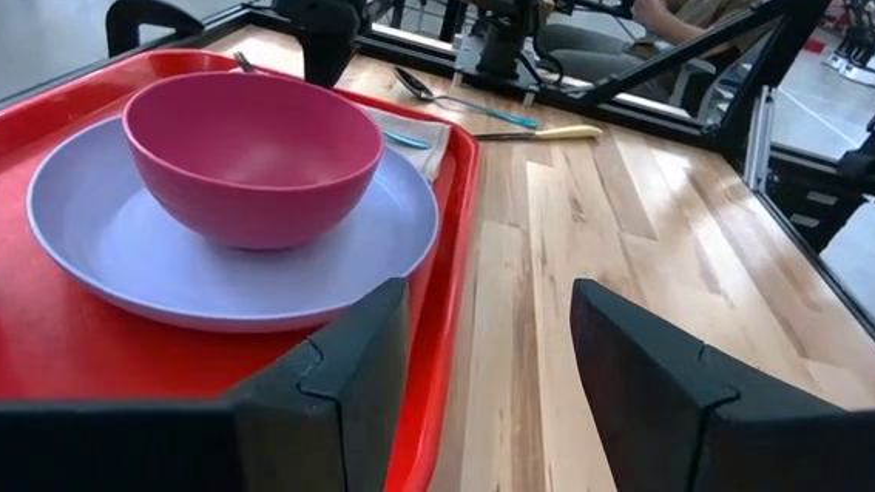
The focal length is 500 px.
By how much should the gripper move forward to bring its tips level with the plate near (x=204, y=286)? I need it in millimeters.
168 mm along the approach axis.
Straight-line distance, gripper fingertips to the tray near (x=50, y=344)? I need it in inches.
Around 10.0 in, I'd say.
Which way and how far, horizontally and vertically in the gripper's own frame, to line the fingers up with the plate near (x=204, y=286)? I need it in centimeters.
The gripper should go 15.8 cm left and 8.3 cm down.
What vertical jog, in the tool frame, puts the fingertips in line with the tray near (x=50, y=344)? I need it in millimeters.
The gripper's vertical error to the tray near (x=50, y=344), expressed in its own frame, is 88 mm down.
